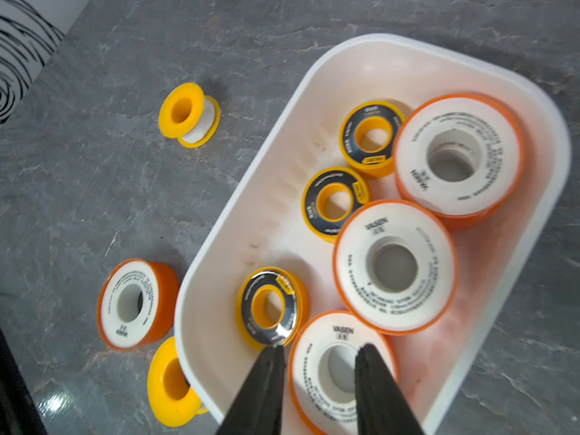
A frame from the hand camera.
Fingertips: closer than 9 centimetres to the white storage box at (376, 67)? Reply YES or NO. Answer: NO
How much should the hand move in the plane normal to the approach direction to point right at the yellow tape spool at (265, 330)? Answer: left: 4.0 centimetres, down: 9.9 centimetres
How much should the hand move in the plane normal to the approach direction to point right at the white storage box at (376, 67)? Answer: right: 4.1 centimetres, up: 6.1 centimetres
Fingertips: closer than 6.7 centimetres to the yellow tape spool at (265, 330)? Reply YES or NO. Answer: NO
